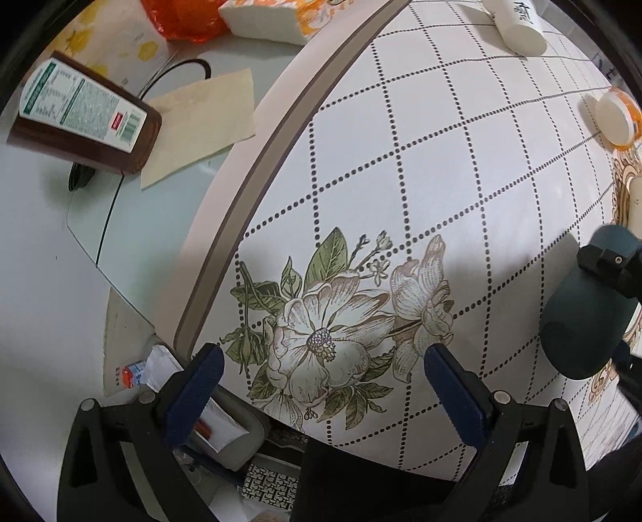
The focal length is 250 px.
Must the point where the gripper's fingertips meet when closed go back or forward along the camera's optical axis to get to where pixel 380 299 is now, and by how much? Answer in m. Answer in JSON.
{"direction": "forward", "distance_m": 0.077}

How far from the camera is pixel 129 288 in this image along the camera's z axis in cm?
25.7

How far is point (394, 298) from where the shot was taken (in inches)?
8.09

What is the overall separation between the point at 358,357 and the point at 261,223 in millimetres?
152

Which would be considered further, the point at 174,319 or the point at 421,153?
the point at 174,319

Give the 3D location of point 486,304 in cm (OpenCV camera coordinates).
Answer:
(15.4, 3.0, 19.3)

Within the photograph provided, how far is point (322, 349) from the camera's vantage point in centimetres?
21.8

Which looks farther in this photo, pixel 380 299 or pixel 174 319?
pixel 174 319

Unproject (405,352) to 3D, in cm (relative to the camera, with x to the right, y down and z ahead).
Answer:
(7.5, 7.2, 20.7)

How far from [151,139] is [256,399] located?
34.6cm

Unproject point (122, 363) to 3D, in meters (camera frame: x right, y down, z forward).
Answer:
(-0.761, 0.346, 0.658)

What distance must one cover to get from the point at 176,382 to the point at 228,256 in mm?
169

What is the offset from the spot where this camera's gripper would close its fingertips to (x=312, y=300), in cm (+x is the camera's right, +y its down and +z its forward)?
(-0.9, -1.0, 8.7)

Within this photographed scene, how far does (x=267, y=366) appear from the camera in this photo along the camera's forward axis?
226mm

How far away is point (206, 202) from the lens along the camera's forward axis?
0.23 metres

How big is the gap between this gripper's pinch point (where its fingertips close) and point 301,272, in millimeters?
96

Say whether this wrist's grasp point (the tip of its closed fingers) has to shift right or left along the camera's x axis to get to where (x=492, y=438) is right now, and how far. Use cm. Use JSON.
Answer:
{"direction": "right", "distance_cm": 4.9}

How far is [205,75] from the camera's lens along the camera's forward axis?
9.08 inches

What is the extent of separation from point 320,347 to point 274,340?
0.04 meters

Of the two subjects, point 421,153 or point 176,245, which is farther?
point 176,245

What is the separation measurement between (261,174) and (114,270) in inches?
10.34

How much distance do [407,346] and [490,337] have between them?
8.7cm

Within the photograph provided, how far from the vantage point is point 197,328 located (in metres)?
0.24

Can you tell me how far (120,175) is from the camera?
0.24 metres

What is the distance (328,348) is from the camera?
0.22 metres
